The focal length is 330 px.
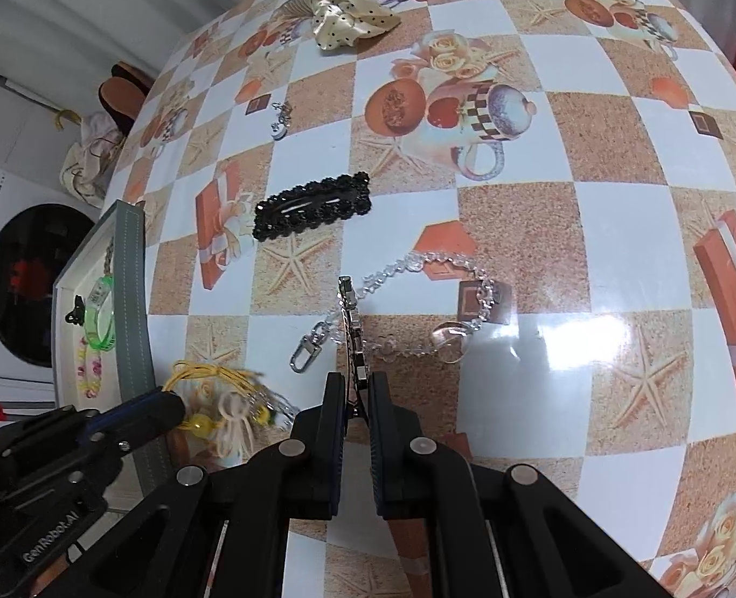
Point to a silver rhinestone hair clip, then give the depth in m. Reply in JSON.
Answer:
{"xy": [351, 331], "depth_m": 0.136}

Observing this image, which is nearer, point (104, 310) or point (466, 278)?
point (466, 278)

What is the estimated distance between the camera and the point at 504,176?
0.507 feet

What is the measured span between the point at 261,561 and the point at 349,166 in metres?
0.197

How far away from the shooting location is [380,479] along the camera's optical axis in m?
0.072

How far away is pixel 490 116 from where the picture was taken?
0.533ft

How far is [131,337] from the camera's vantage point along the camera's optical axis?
224 millimetres

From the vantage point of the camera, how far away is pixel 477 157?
0.532ft

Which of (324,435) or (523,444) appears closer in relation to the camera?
(324,435)

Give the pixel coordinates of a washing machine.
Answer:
(12,277)

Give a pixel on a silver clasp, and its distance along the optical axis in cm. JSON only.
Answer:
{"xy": [307, 349], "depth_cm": 17.9}

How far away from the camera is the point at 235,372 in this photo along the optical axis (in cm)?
19.4

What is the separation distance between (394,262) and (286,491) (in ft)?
0.410

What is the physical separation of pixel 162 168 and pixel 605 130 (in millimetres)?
392

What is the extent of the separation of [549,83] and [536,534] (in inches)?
8.74

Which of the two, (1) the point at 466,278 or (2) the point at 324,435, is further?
(1) the point at 466,278

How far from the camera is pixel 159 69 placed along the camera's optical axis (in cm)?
58.8

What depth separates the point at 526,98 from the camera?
0.155 metres

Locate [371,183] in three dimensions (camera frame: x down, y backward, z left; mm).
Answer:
(-67, -184, -2)

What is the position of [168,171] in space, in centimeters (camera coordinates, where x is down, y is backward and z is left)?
(-13.3, -28.2, 20.5)

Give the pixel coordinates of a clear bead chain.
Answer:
[416,262]
